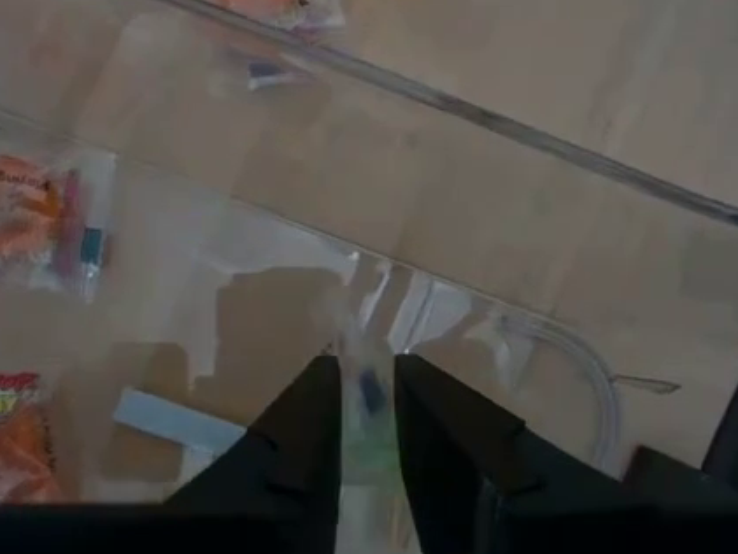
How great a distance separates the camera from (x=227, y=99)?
0.490ft

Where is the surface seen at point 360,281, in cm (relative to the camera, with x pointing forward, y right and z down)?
(15.1, -0.3, 0.1)

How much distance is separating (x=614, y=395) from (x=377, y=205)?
82mm

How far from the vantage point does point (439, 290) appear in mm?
154

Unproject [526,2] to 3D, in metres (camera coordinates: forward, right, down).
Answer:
(0.162, 0.043, -0.076)

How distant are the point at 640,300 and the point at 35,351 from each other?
161 millimetres

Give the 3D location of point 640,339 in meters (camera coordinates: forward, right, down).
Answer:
(0.162, 0.073, 0.017)

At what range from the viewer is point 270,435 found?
0.07m

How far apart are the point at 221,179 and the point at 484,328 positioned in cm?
8.0

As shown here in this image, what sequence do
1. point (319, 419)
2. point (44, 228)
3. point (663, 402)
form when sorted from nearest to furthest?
point (319, 419) → point (44, 228) → point (663, 402)

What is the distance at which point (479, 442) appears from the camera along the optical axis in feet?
0.23

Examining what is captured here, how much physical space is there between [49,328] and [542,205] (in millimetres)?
134

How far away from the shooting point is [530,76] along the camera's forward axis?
0.530 ft

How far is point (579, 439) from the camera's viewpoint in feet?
0.52

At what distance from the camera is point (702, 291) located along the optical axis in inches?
6.51

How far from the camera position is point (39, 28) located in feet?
0.47

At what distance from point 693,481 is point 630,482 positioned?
0.02 meters

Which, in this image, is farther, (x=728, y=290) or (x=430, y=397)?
(x=728, y=290)

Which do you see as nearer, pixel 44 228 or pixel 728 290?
pixel 44 228

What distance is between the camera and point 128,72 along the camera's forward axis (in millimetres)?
146

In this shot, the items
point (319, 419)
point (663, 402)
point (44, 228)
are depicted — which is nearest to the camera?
point (319, 419)

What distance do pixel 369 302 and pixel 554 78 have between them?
3.17 inches
